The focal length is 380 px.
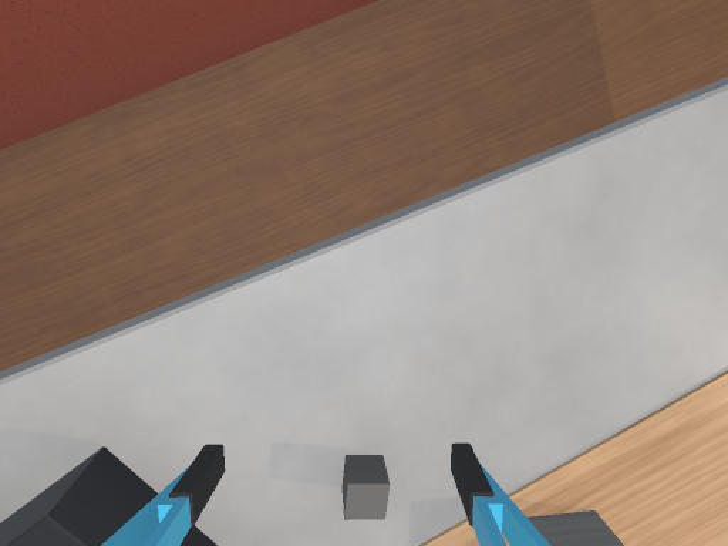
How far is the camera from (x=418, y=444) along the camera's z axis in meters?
0.199

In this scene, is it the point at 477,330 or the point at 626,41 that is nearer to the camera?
the point at 477,330

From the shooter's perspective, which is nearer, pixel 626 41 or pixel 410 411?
pixel 410 411

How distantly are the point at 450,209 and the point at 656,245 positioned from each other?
0.107 m

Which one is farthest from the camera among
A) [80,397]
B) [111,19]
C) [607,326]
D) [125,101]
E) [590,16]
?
[590,16]

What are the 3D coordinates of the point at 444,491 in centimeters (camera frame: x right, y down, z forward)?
(4.4, 11.8, 20.8)

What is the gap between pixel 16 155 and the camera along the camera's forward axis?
2.339 feet

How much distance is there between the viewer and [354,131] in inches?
30.24

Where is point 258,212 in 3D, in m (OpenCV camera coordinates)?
(-0.217, -0.124, 0.784)

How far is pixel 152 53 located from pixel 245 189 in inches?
10.43

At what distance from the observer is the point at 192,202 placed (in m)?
0.765

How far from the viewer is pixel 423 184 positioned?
2.647ft

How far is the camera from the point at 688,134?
6.96 inches

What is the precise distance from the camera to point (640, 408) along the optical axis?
20.9cm

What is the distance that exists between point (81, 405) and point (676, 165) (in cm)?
29.7

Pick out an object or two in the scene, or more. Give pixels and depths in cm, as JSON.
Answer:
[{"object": "block", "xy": [364, 488], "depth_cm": 17.8}]

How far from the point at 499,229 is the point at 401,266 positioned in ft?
0.160

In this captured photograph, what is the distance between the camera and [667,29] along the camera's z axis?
31.05 inches
